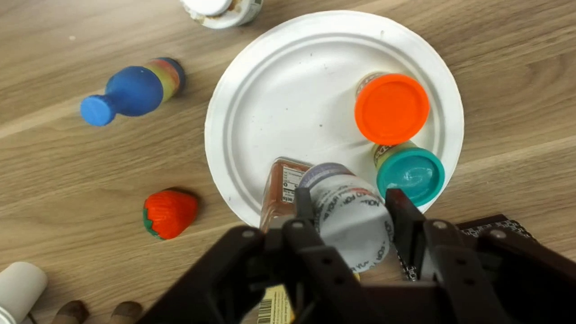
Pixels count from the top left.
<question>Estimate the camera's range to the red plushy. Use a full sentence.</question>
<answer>Looking through the camera, the red plushy is about 297 millimetres away.</answer>
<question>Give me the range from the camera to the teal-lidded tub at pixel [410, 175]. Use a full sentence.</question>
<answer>Measured from the camera, the teal-lidded tub at pixel [410, 175] is 256 millimetres away.</answer>
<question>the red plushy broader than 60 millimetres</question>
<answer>no</answer>
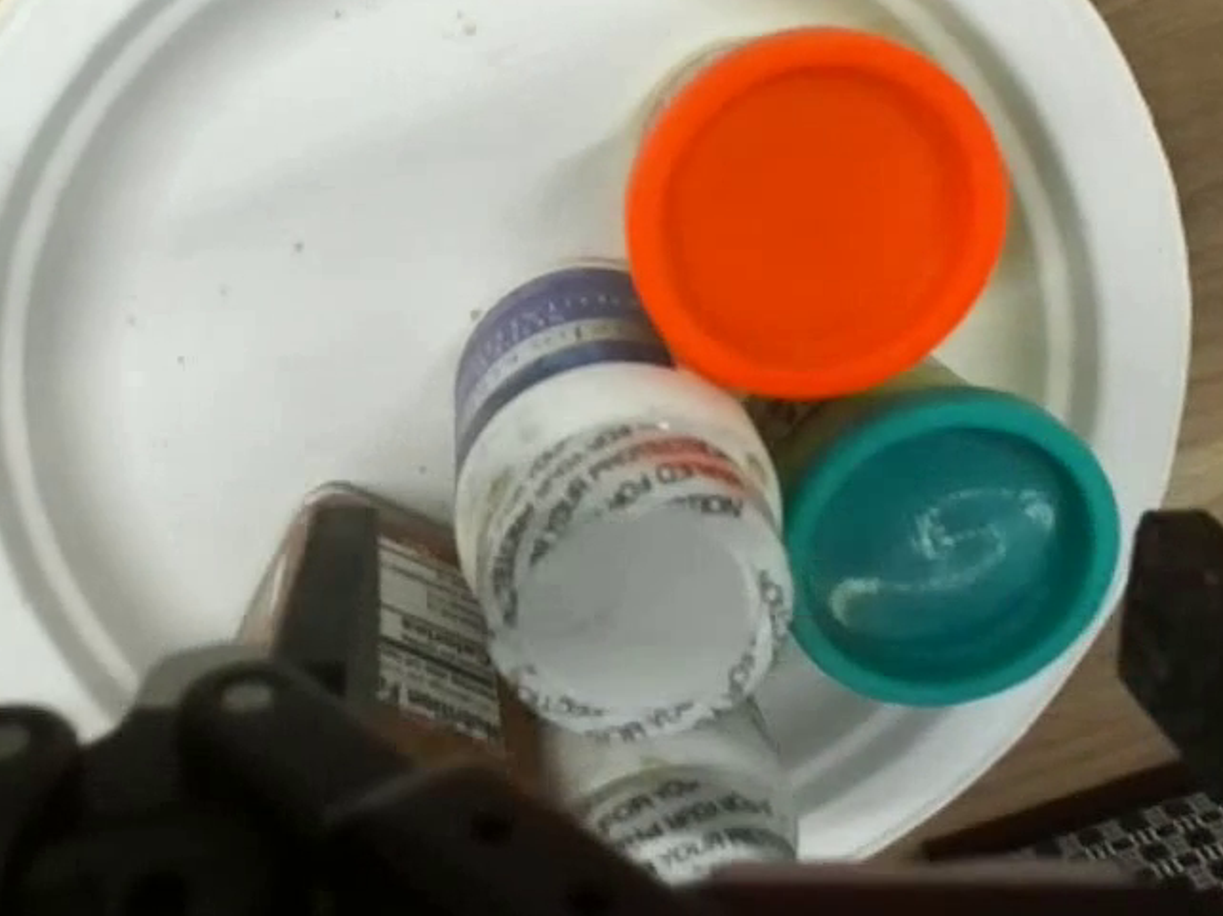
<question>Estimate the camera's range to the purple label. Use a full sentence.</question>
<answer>Looking through the camera, the purple label is about 172 millimetres away.</answer>
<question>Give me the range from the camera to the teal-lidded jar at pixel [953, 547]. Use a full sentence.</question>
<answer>Measured from the camera, the teal-lidded jar at pixel [953, 547] is 208 millimetres away.</answer>
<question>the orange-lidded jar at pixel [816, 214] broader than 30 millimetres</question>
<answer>yes</answer>
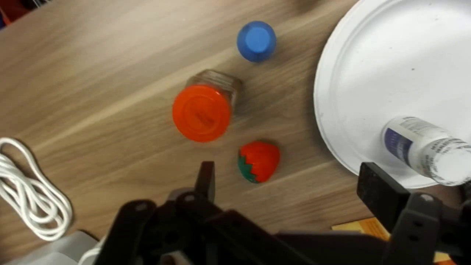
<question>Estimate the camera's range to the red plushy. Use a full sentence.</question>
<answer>Looking through the camera, the red plushy is about 282 millimetres away.</answer>
